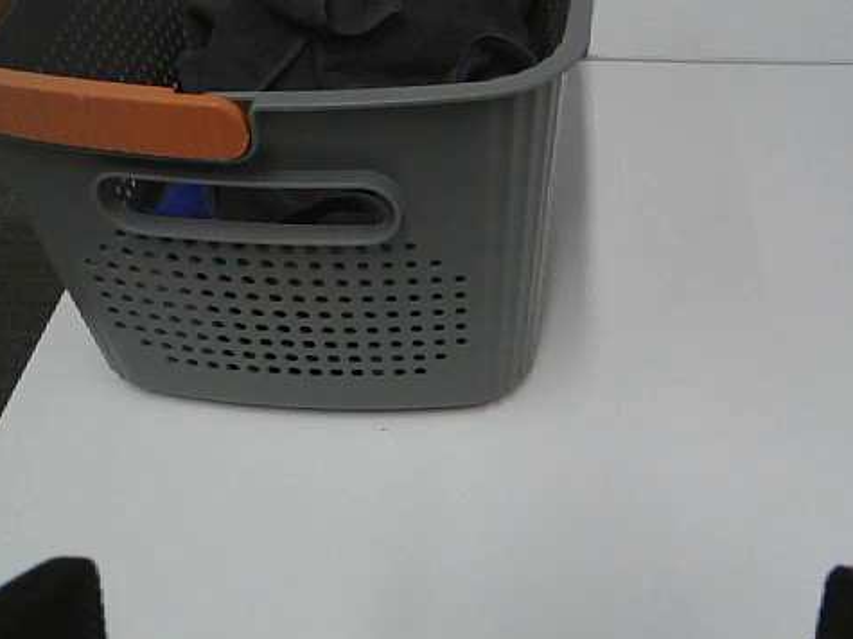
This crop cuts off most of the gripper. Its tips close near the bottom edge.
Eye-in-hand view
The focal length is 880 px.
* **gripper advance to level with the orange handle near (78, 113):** 23.8cm
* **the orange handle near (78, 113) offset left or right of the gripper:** left 13.7cm
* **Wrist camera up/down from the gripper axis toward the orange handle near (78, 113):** up
